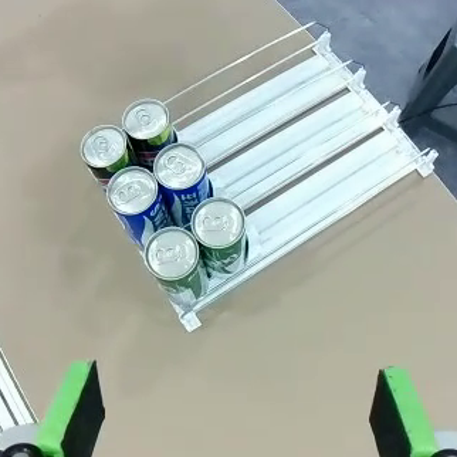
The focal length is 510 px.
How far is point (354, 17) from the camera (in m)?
1.80
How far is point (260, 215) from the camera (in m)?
0.63
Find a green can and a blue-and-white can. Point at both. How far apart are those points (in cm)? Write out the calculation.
Green can: at (219, 220), depth ≈ 48.4 cm
Blue-and-white can: at (180, 172), depth ≈ 49.9 cm
Offset in the image plane ≈ 6.1 cm
Depth offset = 49.9 - 48.4 = 1.5 cm
Straight-line distance = √(offset in the image plane² + depth offset²) = √(6.1² + 1.5²) = 6.3 cm
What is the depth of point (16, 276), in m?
0.62
